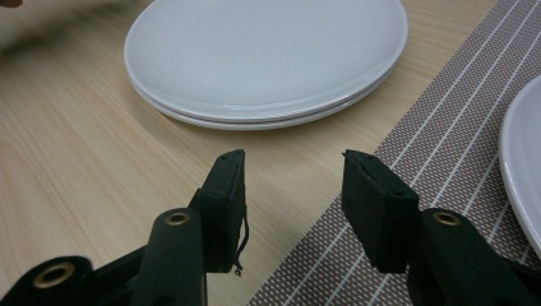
> What's the depth of the stacked plates at column 267, row 58 in this frame (centimetres)? No need to be exact. Say it as you would aloud.
Twenty-one centimetres
> Depth reading at pixel column 456, row 180 (centimetres)? No need to be exact. Say it as you would aloud.
Fourteen centimetres
> how far between the stacked plates at column 267, row 58 and pixel column 456, row 180
(in centimetres) No need to be exact. Say it as you would aloud.
Fifteen centimetres
> Work out how far pixel column 346, row 52 is from the camera's viewpoint. (in centimetres) No need to be exact. Say it as you would aloud.
Twenty centimetres
> What's the depth of pixel column 319, row 153 in this frame (centimetres)? No need to be exact. Say it as you would aloud.
Sixteen centimetres
> Length of the straight line joining pixel column 235, row 126 and pixel column 308, row 184 (centimetres)? No need to be exact. Say it as you would aloud.
Five centimetres
> Which is the closer of the two, pixel column 341, row 87 or pixel column 537, row 204?
Pixel column 537, row 204
